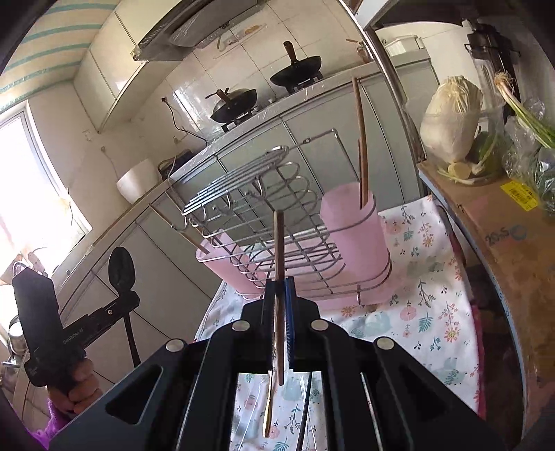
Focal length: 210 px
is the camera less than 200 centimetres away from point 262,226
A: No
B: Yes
B
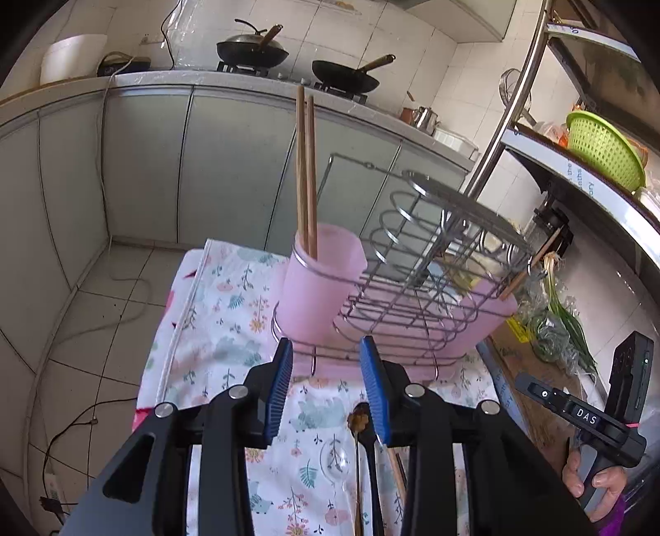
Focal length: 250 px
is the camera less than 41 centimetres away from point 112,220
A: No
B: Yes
A
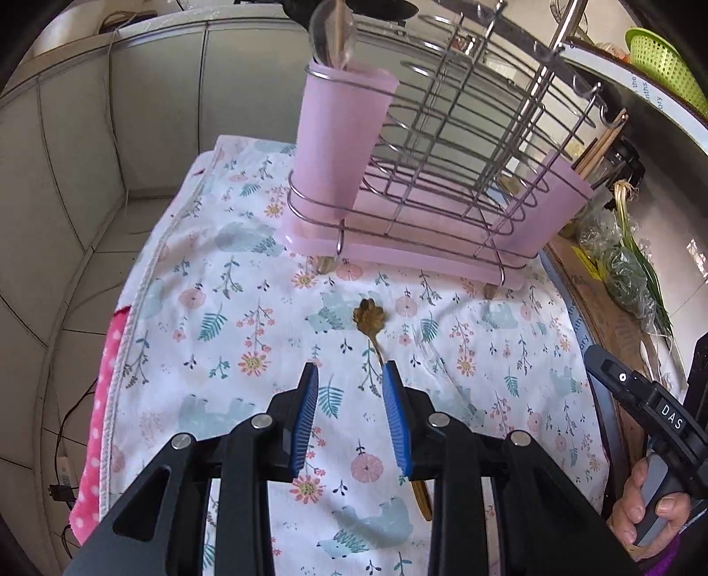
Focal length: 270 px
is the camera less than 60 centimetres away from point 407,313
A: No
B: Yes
B
